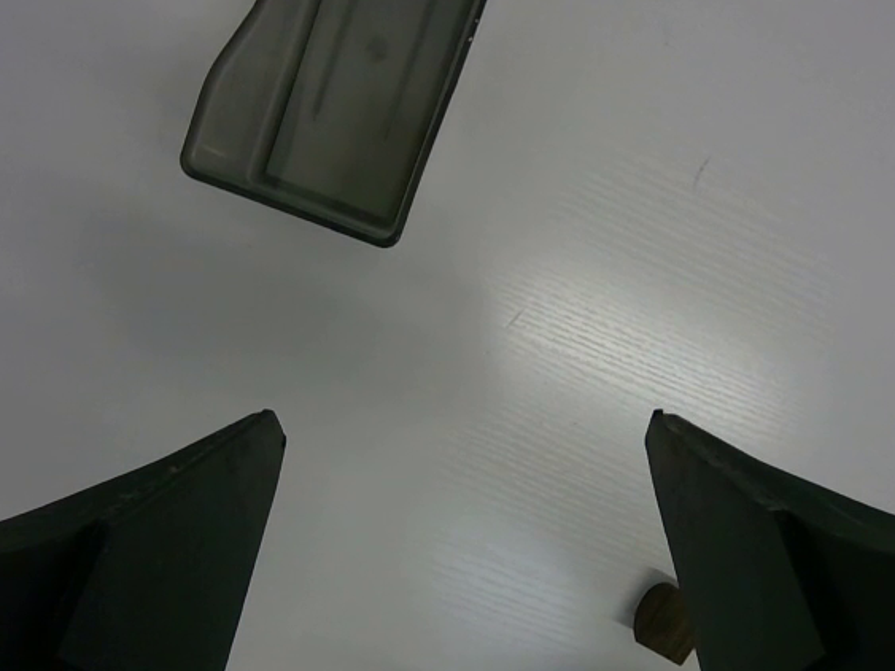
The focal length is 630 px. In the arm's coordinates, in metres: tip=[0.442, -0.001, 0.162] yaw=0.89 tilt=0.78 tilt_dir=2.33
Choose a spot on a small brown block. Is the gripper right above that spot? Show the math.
Small brown block: pixel (665, 633)
Where the gripper would land: (436, 358)
Offset right in the image: about 0.112 m
Offset up in the image: about -0.143 m
Image right, in the arm's axes = (cos(yaw), sin(yaw)) = (cos(0.89), sin(0.89)) = (0.629, 0.777)
Image up, in the arm's axes = (-sin(yaw), cos(yaw)) = (-0.777, 0.629)
Move = offset right * image right + offset up * image up = 0.112 * (0.629, 0.777) + (-0.143) * (-0.777, 0.629) = (0.182, -0.003) m
Goal = tip + move = (0.442, -0.001) + (0.182, -0.003) = (0.624, -0.004) m
Distance to move = sqrt(0.182^2 + (-0.003)^2) = 0.182 m
Lined up (within 0.02 m)? 0.182 >= 0.02, so no
